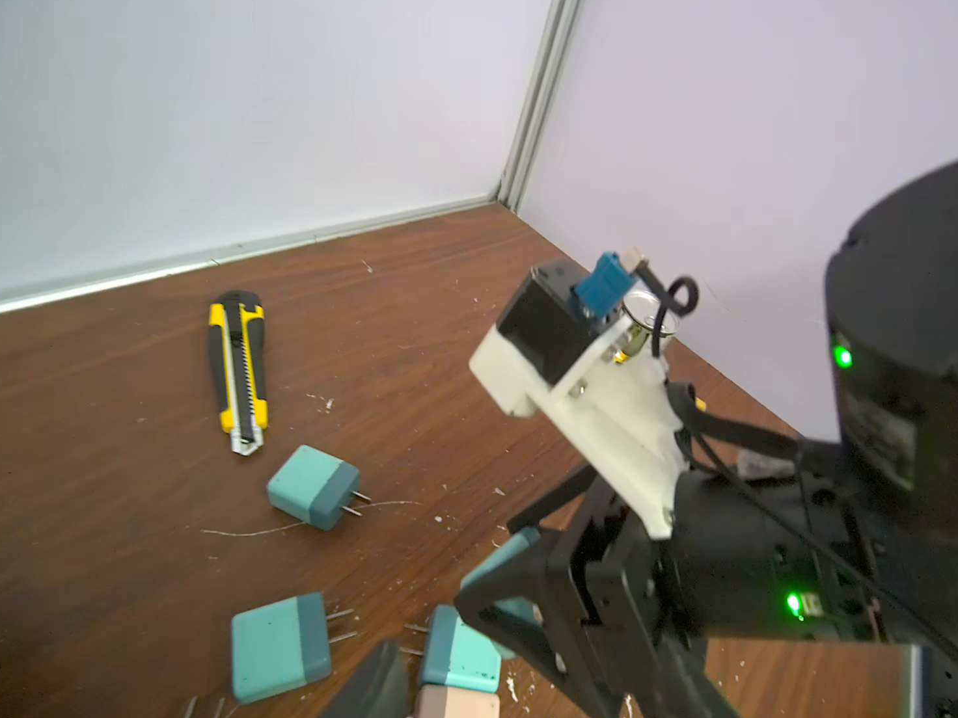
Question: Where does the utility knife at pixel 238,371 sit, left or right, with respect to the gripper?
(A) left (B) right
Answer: (A) left

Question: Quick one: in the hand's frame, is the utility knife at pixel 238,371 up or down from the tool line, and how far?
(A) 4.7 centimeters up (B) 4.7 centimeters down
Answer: (B) 4.7 centimeters down

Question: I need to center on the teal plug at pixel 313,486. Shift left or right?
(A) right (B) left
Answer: (B) left

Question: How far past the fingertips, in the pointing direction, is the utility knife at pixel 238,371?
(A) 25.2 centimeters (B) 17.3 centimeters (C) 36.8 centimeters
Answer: (A) 25.2 centimeters

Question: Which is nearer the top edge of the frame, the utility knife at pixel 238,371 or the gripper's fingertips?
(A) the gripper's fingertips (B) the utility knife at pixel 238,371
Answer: (B) the utility knife at pixel 238,371

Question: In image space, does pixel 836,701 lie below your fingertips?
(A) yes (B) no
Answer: (A) yes

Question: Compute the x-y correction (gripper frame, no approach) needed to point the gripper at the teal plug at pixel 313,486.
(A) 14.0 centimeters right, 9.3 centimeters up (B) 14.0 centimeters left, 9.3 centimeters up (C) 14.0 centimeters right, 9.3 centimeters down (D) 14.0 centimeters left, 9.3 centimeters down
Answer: (D) 14.0 centimeters left, 9.3 centimeters down

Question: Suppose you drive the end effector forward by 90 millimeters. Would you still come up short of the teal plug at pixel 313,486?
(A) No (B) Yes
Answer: (B) Yes

